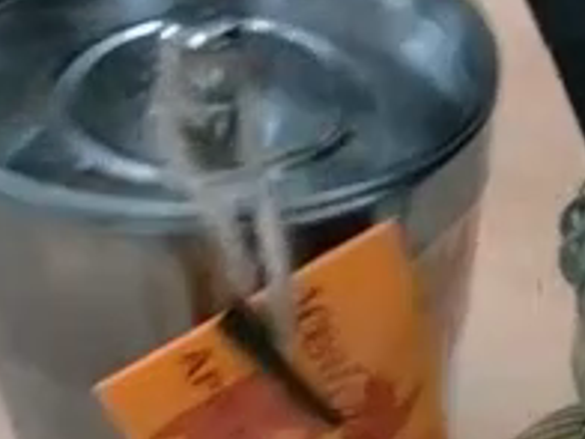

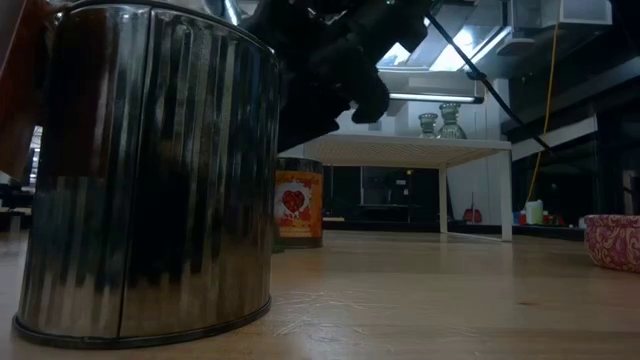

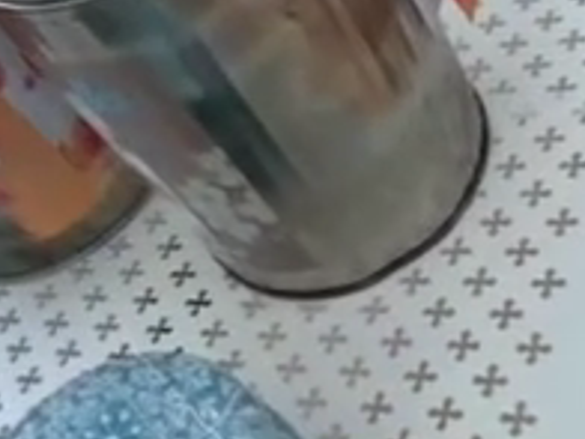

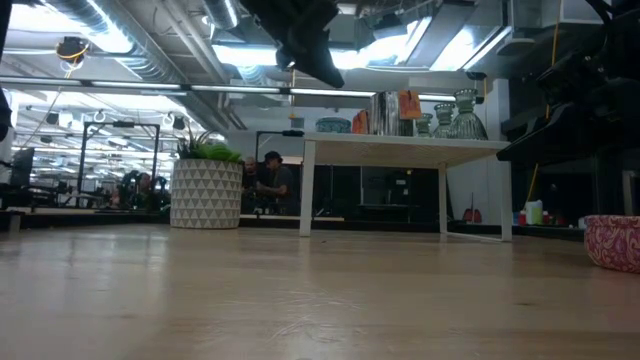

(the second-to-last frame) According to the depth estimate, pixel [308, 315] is 23cm from the camera.
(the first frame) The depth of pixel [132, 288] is 11cm.
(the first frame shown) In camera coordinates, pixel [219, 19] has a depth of 14cm.
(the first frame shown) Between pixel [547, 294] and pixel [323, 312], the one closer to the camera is pixel [323, 312].
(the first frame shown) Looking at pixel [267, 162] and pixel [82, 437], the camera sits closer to pixel [267, 162].
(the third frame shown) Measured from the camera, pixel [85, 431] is 18cm away.
